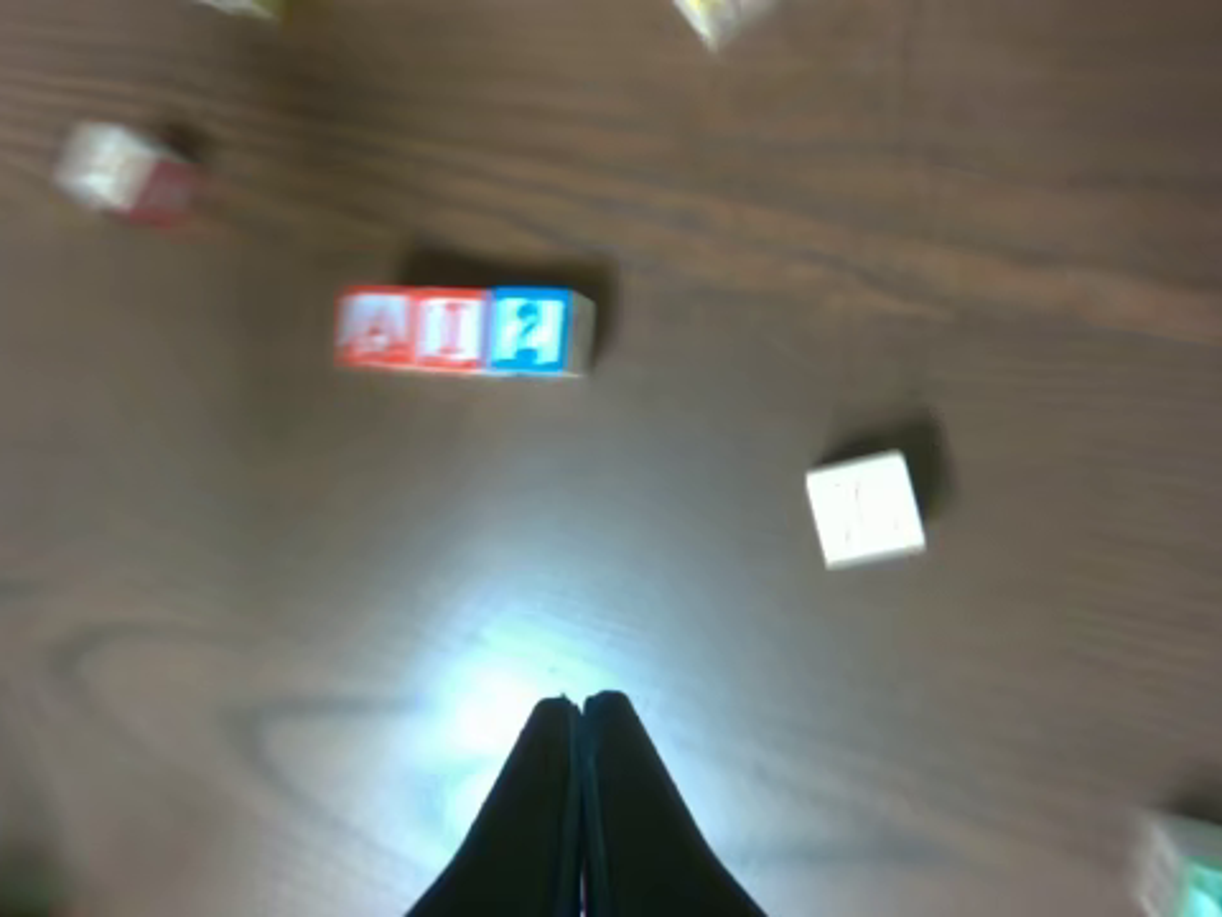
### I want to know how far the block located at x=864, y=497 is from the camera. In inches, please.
10.0 inches

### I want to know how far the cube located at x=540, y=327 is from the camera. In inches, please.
11.2 inches

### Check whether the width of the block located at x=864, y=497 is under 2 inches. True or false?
True

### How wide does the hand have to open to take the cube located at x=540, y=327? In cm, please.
3.7 centimeters

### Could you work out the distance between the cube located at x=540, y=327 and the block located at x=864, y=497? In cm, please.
12.0 centimeters

